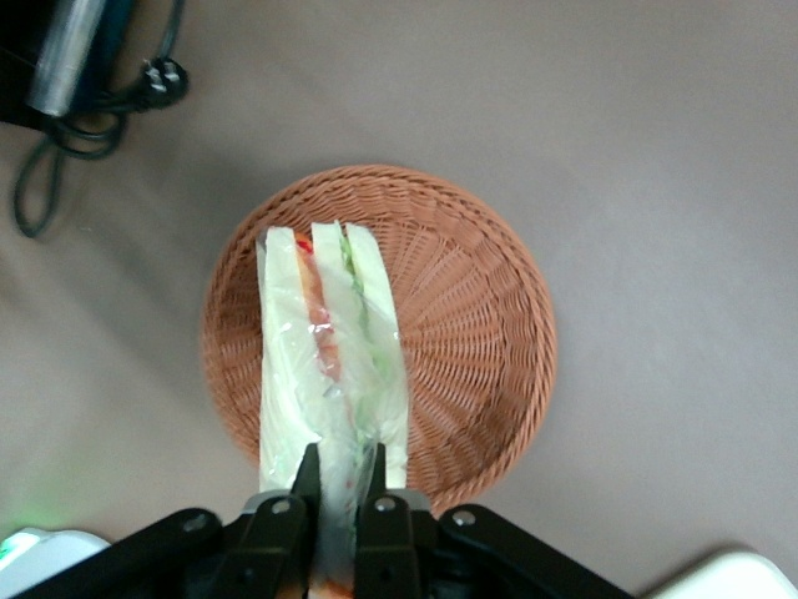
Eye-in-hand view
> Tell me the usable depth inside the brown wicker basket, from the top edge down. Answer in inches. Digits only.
1.7
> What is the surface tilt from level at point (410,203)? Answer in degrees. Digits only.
57
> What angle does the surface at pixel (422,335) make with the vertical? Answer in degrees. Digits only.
85
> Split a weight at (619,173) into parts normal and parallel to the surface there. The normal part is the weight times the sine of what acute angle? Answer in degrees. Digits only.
90
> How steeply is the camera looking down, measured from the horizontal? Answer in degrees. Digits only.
78
